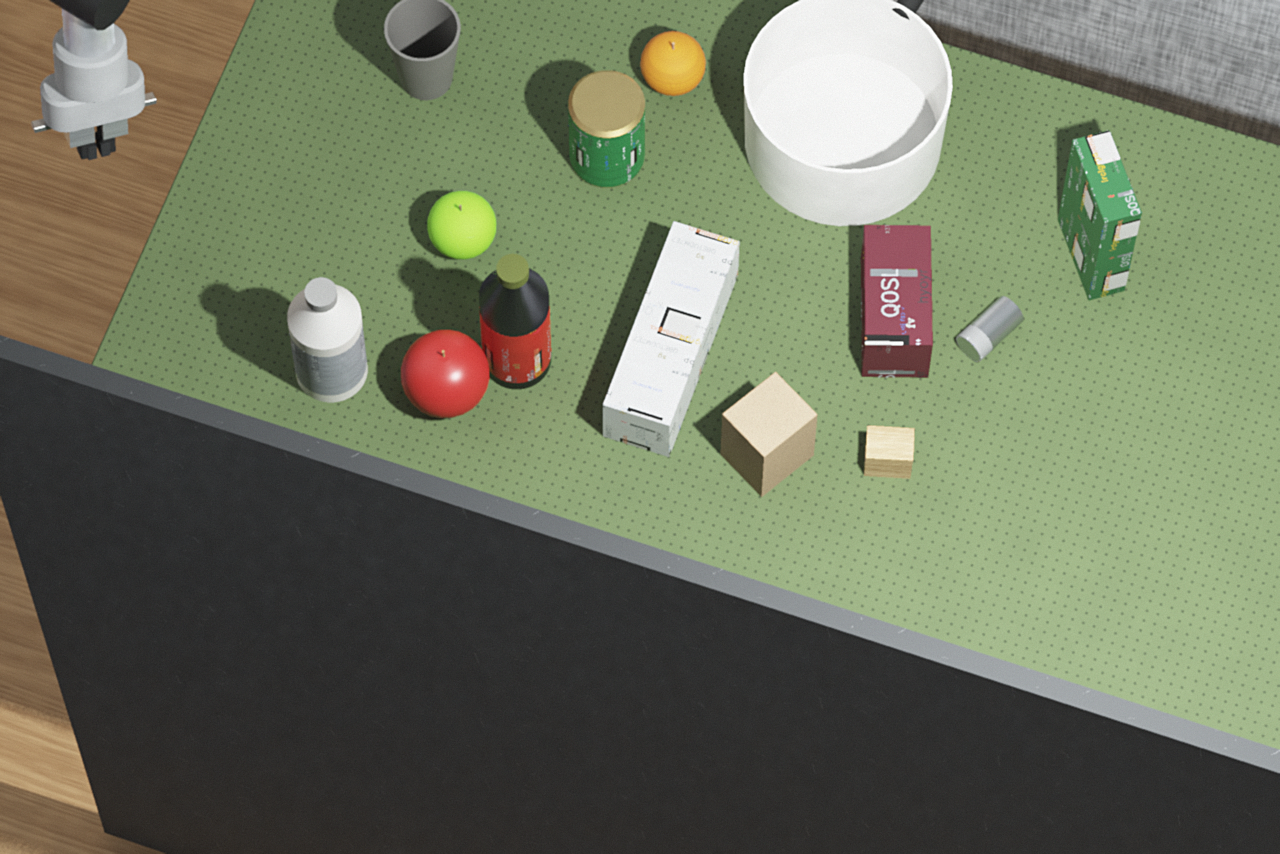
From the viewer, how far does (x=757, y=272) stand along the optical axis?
4.376 metres

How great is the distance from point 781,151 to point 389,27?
40.9cm

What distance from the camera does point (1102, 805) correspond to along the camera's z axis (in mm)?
3944

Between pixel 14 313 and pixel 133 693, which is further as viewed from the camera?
pixel 14 313

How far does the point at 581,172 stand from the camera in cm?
440.3

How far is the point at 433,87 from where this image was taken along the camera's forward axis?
4429mm

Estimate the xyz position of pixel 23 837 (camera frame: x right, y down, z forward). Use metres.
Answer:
(-0.690, 0.460, 5.040)

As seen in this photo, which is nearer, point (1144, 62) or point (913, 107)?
point (913, 107)

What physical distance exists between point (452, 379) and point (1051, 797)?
2.335 ft

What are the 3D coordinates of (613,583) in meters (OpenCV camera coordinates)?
(-0.023, 0.135, 3.880)

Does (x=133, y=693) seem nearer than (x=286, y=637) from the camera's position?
No

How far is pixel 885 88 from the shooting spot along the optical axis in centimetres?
445.9

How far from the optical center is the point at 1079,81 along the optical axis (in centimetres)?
495.9

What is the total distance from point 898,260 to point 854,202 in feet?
0.286

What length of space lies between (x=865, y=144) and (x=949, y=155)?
83mm

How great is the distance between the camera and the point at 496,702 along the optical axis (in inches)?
166.90

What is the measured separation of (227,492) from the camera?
4.002 metres

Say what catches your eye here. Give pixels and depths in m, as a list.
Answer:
- can [606, 128]: 4.318 m
- box [896, 301]: 4.282 m
